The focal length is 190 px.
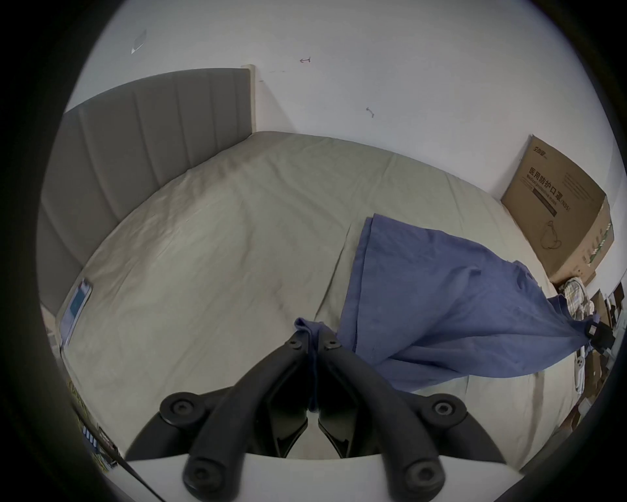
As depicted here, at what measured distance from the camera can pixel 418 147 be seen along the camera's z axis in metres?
0.73

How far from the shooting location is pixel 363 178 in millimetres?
498

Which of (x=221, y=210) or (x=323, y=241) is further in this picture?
(x=221, y=210)

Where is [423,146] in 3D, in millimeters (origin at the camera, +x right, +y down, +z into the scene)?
(540, -523, 719)

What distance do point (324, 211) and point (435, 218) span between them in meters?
0.29

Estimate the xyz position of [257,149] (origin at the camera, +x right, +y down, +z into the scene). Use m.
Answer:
(-0.212, -0.385, 0.612)

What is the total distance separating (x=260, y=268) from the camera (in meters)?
0.27

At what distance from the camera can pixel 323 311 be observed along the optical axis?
23.1 centimetres

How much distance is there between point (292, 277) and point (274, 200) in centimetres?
20.0

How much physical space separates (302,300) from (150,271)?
0.27 metres

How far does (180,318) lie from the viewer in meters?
0.20

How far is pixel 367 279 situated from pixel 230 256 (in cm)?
21.5

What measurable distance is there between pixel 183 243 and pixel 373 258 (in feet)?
1.10

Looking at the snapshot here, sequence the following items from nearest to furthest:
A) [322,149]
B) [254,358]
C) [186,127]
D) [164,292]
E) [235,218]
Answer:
[254,358] < [164,292] < [235,218] < [186,127] < [322,149]

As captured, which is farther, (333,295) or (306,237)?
(306,237)

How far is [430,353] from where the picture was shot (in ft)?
0.58

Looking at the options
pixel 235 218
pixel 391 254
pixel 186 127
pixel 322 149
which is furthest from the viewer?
pixel 322 149

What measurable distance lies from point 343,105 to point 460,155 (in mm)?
647

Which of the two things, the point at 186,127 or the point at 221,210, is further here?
the point at 186,127

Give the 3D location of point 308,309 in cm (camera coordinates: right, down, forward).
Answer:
(-0.7, 7.4, 23.1)

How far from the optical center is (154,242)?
27.6cm

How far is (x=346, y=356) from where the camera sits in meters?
0.07

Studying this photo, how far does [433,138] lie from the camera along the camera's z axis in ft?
2.20
